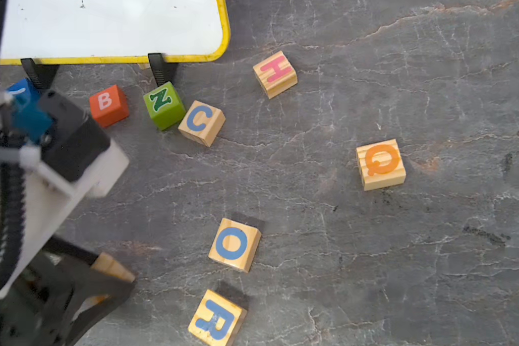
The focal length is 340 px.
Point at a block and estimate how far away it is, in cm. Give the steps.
Position in the image: (215, 324)
Opposite edges: (196, 310), (237, 333)
Size in the image = √((237 - 196)² + (333 - 310)²) = 47 px
Actual size ≈ 3.2 cm
Distance from the camera = focal length · actual size / size in the image = 340 · 3.2 / 47 = 23.1 cm
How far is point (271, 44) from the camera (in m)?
0.333
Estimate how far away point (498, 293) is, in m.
0.220
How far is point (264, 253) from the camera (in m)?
0.259
